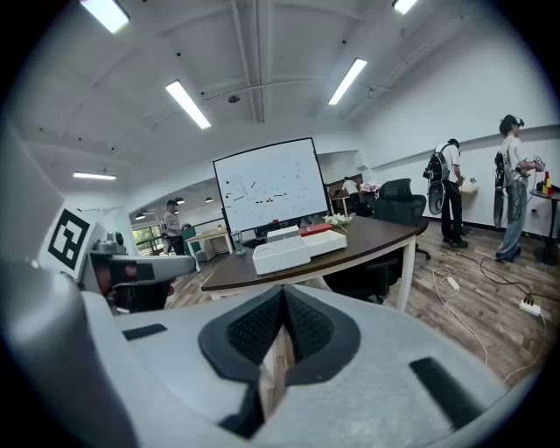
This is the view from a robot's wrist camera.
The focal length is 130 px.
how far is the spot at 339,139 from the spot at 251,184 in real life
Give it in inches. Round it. About 134 inches apart.
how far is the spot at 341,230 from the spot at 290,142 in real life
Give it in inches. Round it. About 45 inches apart.
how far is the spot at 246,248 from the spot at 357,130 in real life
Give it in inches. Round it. About 175 inches apart.
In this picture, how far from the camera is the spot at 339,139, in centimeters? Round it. Close to 335 centimeters.
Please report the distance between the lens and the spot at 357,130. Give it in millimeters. It's about 3208 millimeters away.
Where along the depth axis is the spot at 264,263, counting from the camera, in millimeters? Close to 567 millimeters.
